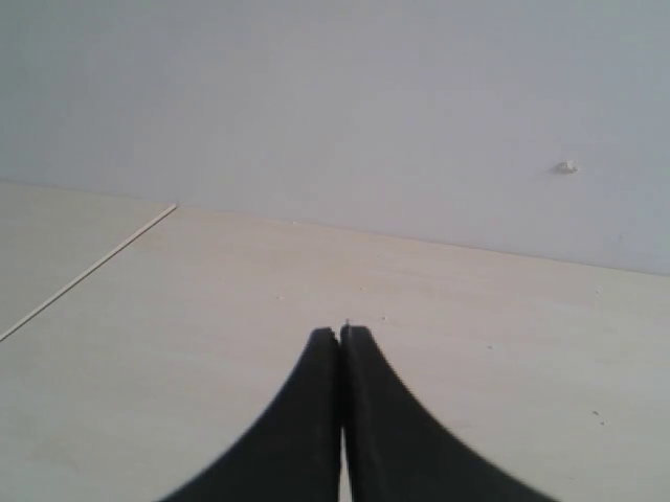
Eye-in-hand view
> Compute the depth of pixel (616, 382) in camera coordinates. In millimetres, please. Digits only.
470
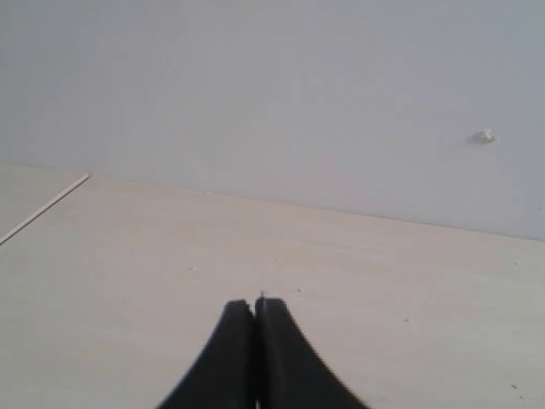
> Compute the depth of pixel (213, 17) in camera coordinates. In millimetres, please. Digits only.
631
